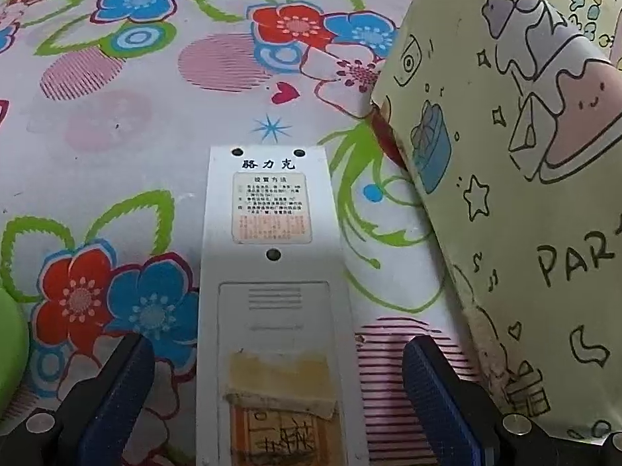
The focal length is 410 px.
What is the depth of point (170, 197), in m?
0.16
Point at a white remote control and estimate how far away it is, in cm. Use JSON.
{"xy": [276, 331], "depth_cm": 10.9}
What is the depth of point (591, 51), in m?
0.06
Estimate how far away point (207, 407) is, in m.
0.10
